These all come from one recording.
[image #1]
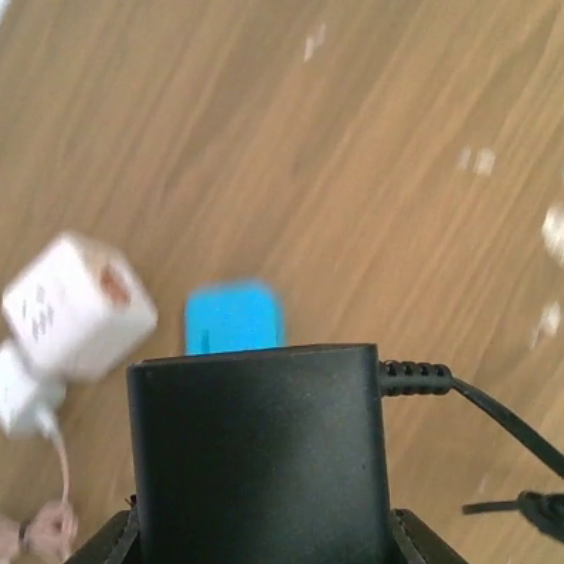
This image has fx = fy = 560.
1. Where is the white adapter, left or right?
left
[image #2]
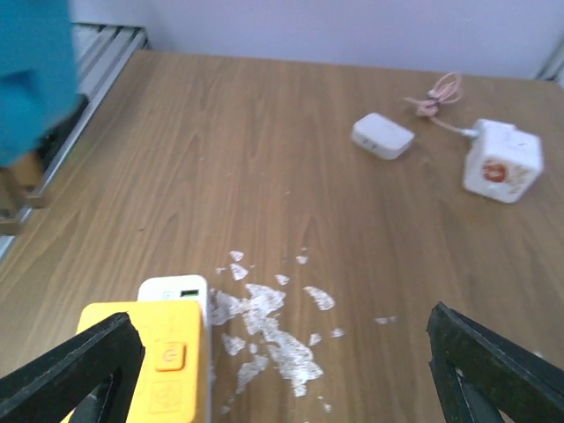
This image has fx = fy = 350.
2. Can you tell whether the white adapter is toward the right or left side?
right
